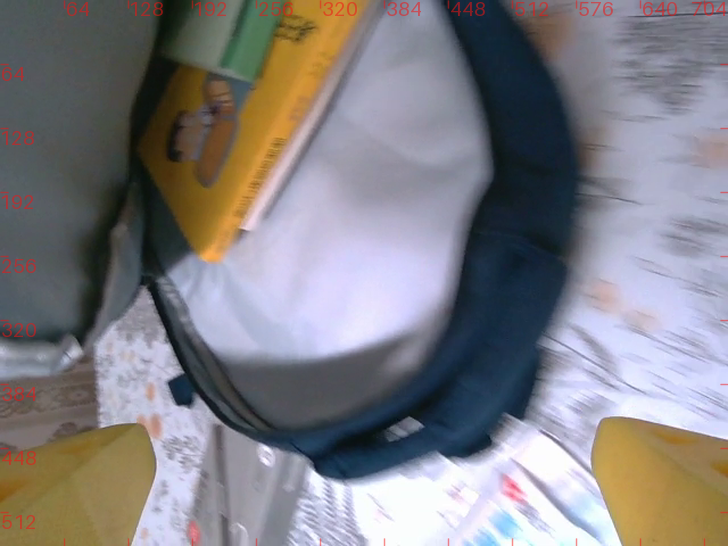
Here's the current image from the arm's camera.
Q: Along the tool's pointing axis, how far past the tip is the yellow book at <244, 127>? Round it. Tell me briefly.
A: That'd be 0.22 m.
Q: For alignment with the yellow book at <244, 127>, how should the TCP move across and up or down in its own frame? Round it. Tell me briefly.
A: Jog 0.08 m to the left and 0.04 m up.
